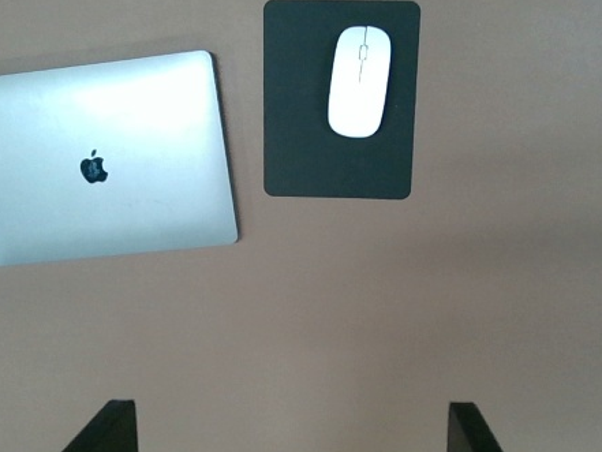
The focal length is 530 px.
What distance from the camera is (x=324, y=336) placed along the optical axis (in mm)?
635

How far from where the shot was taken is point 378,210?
59.6cm

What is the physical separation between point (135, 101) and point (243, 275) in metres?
0.227

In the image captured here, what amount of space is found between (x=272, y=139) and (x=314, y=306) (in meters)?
0.200

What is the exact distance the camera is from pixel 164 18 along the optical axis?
1.872ft

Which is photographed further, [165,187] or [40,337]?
[40,337]

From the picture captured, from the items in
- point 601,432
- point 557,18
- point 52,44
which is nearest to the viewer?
point 557,18

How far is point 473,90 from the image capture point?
0.560m

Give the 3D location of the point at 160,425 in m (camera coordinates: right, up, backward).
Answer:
(-0.179, -0.254, -0.679)

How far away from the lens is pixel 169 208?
607 millimetres

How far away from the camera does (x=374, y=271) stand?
2.006ft

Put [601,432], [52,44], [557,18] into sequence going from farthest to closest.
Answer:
[601,432] → [52,44] → [557,18]

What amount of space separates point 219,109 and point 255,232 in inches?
5.63

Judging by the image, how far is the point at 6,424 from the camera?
0.696 metres

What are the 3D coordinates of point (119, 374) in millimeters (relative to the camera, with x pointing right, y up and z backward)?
(-226, -186, -667)

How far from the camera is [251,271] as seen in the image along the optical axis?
0.624 meters

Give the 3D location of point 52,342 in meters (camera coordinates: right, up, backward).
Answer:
(-0.307, -0.144, -0.665)

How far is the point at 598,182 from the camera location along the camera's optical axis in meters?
0.569

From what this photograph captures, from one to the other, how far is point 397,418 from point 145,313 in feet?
1.103

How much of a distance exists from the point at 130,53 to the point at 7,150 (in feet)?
0.592

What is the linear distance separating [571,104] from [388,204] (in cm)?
22.3

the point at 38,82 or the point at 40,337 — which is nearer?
the point at 38,82

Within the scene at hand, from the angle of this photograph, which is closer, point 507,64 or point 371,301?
point 507,64
